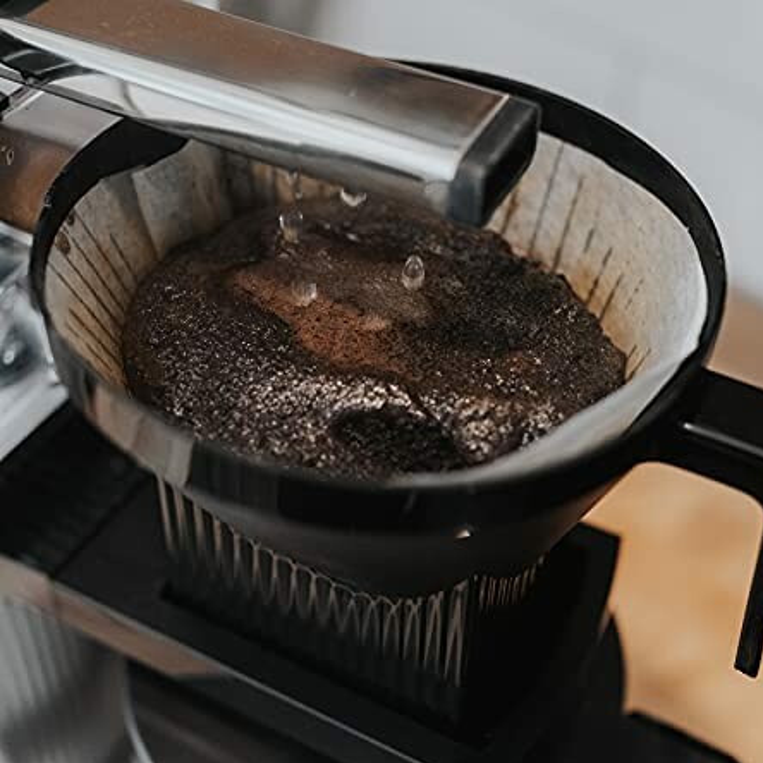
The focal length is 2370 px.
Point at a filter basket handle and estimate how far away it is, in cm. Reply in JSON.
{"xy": [756, 470], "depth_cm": 43.0}
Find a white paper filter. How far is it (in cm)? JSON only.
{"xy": [537, 222], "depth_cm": 48.2}
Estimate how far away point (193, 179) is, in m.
0.480
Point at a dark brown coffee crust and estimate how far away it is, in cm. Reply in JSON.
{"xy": [363, 341], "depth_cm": 45.8}
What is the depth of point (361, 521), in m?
0.408
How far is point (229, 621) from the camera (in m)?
0.514
